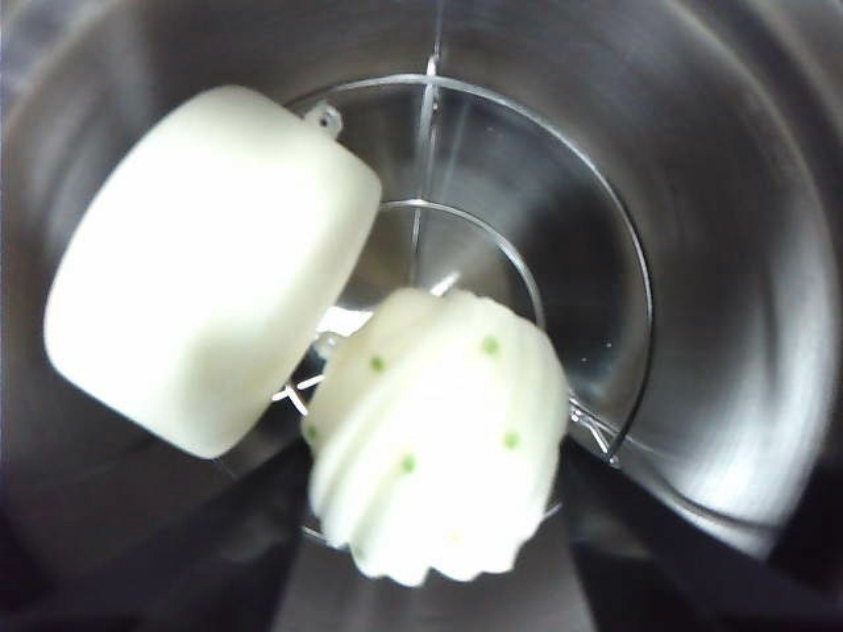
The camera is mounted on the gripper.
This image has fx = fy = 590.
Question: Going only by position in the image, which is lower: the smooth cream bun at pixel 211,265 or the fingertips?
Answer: the fingertips

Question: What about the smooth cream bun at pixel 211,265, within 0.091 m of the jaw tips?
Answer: yes

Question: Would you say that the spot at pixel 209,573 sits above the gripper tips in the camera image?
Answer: no

